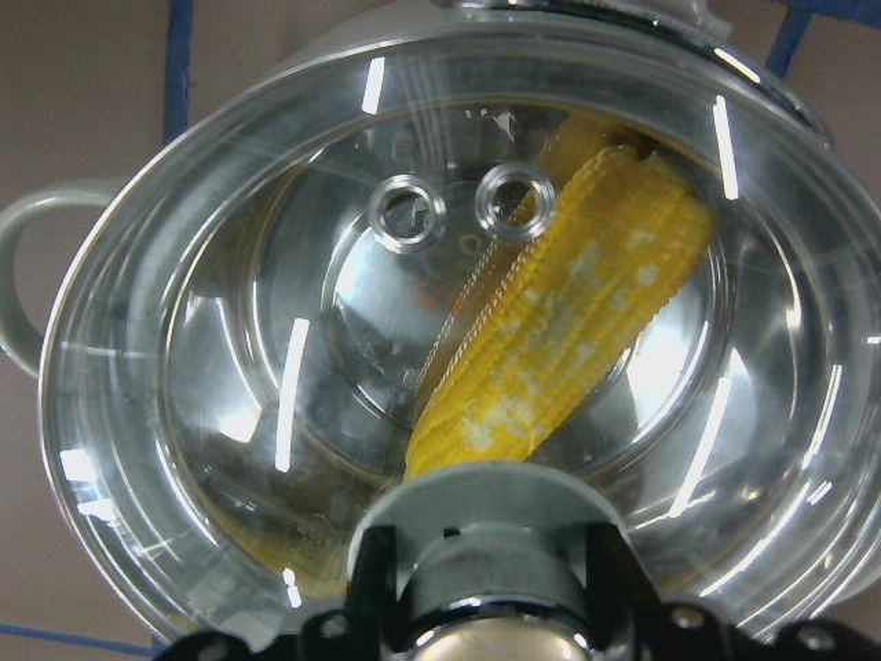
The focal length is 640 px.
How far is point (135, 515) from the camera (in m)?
0.203
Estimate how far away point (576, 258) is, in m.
0.208
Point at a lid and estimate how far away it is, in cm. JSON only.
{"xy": [415, 258], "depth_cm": 28.2}
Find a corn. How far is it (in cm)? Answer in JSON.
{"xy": [628, 234], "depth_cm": 19.9}
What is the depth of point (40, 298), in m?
0.320
